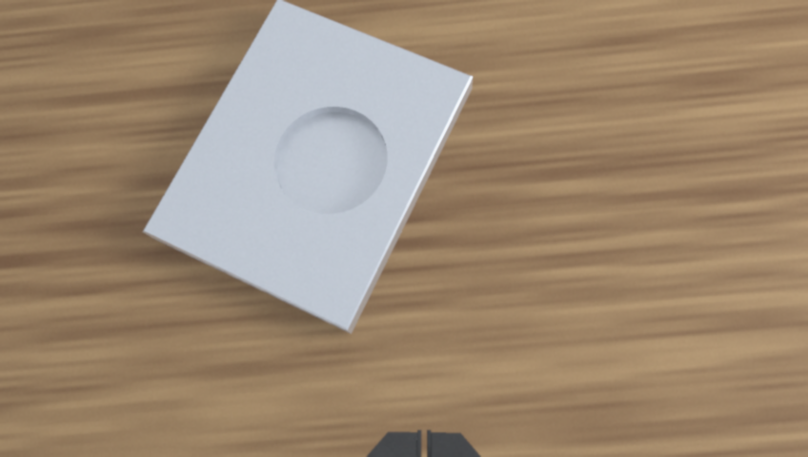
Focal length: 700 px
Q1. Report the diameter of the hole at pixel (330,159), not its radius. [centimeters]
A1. 3cm.

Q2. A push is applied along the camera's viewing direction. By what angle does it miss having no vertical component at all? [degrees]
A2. 75 deg.

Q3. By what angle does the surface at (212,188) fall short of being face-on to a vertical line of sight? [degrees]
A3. 0 deg.

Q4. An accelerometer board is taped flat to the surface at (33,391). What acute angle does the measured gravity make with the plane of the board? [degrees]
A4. 90 deg.

